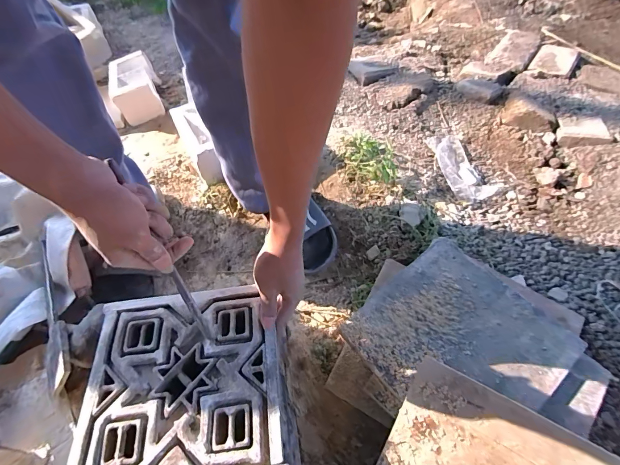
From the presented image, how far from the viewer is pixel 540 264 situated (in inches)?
24.25

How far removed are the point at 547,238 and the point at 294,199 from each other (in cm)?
56.7

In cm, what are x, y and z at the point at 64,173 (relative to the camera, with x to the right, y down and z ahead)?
(-20.3, -4.9, 27.7)

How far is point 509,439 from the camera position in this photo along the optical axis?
1.233 feet

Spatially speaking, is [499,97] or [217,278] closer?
[217,278]

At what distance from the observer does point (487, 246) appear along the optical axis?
64.2 cm

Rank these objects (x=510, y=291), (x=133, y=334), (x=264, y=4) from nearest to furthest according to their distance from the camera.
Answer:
(x=264, y=4) → (x=133, y=334) → (x=510, y=291)

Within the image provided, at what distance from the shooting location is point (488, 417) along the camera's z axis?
1.262 ft

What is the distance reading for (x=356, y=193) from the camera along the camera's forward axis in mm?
728

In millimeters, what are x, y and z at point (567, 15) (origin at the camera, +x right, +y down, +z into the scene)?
(881, -744, 1148)

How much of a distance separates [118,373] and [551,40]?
143.2cm

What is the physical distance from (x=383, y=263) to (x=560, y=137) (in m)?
0.561

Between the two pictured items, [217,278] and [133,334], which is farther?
[217,278]

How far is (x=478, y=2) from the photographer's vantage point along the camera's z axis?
4.054ft

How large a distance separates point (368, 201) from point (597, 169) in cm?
52.5

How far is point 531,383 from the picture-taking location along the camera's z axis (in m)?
0.441

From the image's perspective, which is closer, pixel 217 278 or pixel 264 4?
pixel 264 4

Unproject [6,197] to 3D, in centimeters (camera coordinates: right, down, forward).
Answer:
(-66.8, -7.7, 73.6)

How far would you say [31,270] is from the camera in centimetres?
60.5

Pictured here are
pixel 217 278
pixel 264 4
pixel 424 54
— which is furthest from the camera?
pixel 424 54

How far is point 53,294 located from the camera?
56.9 centimetres

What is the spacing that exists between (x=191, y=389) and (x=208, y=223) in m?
0.372

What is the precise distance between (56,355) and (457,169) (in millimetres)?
836
